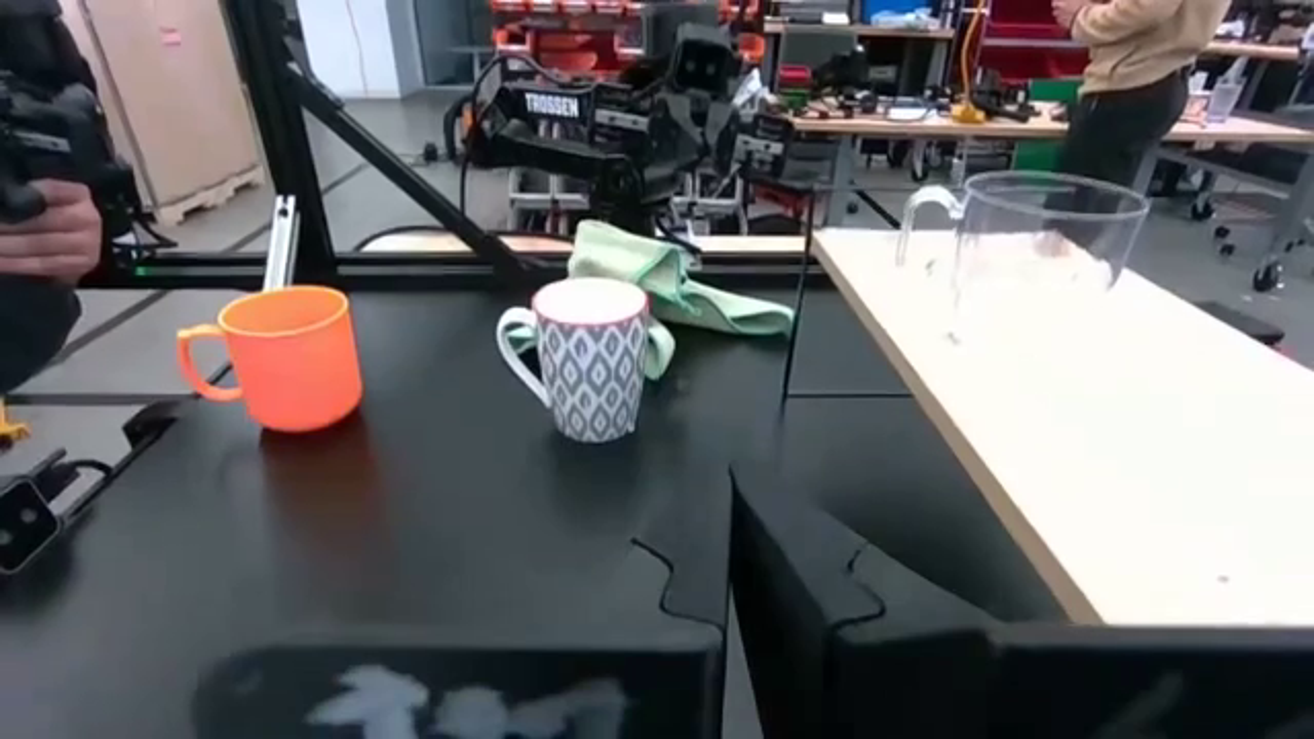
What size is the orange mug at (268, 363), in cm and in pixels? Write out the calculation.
True size ≈ 12.5 cm
Opposite edges: (184, 378), (356, 349)
Size in pixels = sqrt((356 - 184)^2 + (378 - 349)^2) = 174 px
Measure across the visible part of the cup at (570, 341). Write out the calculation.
True size ≈ 11.7 cm
Opposite edges: (566, 433), (574, 279)
Size in pixels = sqrt((574 - 566)^2 + (433 - 279)^2) = 154 px
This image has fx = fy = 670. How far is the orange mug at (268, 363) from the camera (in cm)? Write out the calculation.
Depth = focal length * true size / size in pixels = 670 * 12.5 / 174 = 48.1 cm
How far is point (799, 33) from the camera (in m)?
2.758
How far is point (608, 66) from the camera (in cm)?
237.6
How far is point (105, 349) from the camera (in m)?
2.452
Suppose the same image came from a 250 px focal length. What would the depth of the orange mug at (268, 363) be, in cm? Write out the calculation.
Depth = focal length * true size / size in pixels = 250 * 12.5 / 174 = 18.0 cm
